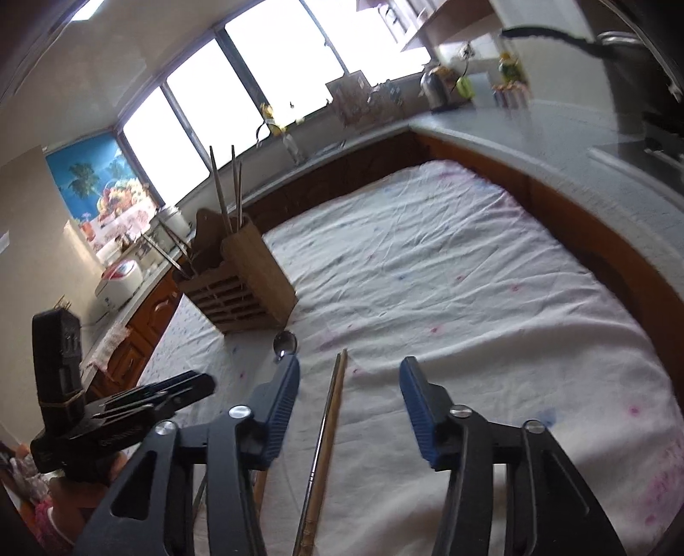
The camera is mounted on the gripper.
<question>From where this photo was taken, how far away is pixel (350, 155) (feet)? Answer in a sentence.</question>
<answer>From where the picture was taken, pixel (350, 155) is about 3.8 ft away.</answer>
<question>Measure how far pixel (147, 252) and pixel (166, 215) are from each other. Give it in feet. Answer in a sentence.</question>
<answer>The distance from pixel (147, 252) to pixel (166, 215) is 1.2 ft.</answer>
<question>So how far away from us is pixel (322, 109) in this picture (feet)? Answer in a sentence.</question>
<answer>The distance from the camera to pixel (322, 109) is 4.8 ft.</answer>
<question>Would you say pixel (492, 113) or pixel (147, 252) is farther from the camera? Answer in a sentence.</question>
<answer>Of pixel (492, 113) and pixel (147, 252), the more distant from the viewpoint is pixel (147, 252).</answer>
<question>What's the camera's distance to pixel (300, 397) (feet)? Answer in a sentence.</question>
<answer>Judging by eye, pixel (300, 397) is 0.8 ft from the camera.</answer>
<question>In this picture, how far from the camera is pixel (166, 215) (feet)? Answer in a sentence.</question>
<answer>Pixel (166, 215) sits 5.0 ft from the camera.</answer>
